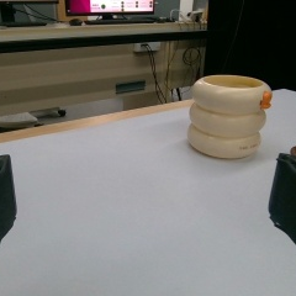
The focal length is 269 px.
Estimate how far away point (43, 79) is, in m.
1.458
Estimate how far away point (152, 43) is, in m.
1.621
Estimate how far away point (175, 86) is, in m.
1.849
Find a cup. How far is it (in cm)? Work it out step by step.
Pixel: (227, 117)
Opposite edges: (191, 109), (264, 123)
Apparent size = √((264 − 191)² + (123 − 109)²) = 74 px
Actual size ≈ 9.7 cm
Depth = focal length × actual size ÷ apparent size = 269 × 9.7 ÷ 74 = 35.3 cm
